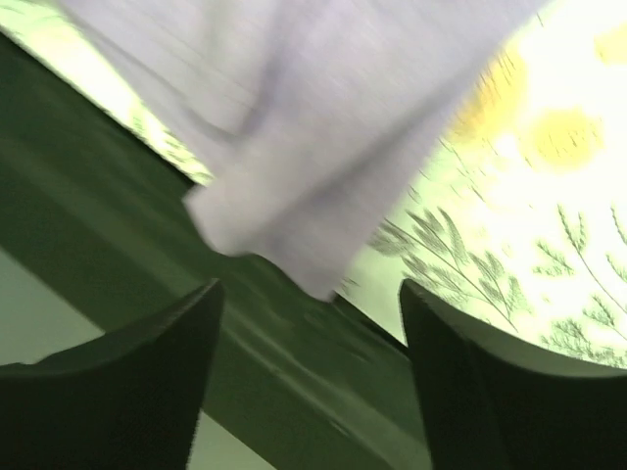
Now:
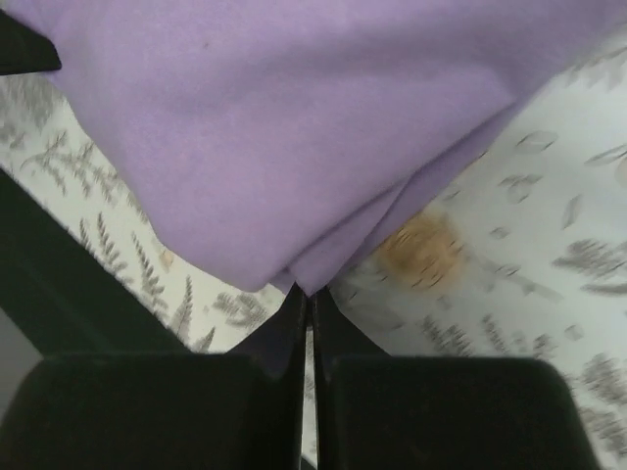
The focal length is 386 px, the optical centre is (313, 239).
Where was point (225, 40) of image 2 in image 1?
out of view
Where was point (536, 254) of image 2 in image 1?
out of view
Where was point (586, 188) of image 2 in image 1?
out of view
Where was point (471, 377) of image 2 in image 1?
on the gripper
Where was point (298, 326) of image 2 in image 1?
on the gripper
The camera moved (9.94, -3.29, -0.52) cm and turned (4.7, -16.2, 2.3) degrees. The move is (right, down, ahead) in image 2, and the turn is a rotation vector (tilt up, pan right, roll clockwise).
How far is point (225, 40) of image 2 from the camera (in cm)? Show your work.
Same point in image 1: out of view, so can't triangulate
Estimated depth ≈ 12.3 cm
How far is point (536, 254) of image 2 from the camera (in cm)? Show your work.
Same point in image 1: out of view, so can't triangulate
Estimated depth ≈ 11.2 cm
